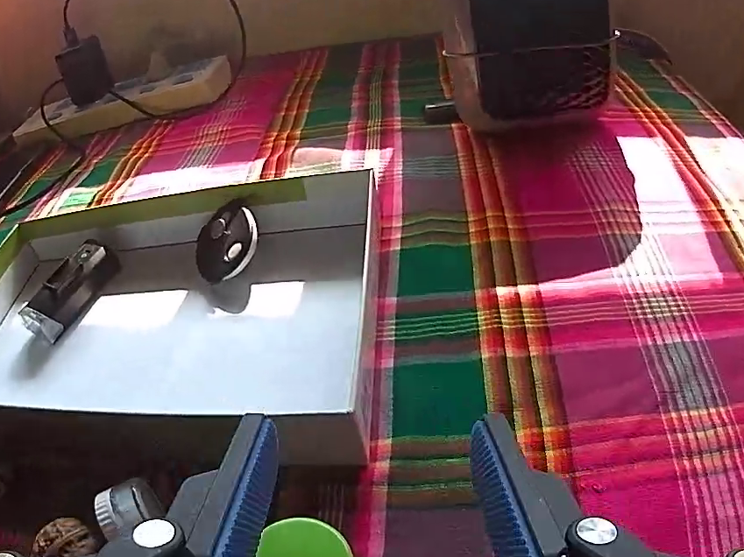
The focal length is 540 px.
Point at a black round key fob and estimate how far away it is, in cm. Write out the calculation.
Pixel: (225, 250)
Edge pixels: (200, 276), (253, 213)
Size in the image = √((253 − 200)² + (276 − 213)²) = 82 px
True size ≈ 4.3 cm
Depth = focal length × true size / size in the image = 540 × 4.3 / 82 = 28.3 cm
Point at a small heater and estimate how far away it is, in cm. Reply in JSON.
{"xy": [526, 36], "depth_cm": 29.8}
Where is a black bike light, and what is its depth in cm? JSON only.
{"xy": [66, 290], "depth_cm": 26.9}
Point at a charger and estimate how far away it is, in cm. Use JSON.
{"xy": [85, 70], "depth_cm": 47.9}
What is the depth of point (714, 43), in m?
0.499
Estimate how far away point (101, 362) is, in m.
0.251
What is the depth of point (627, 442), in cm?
18.1
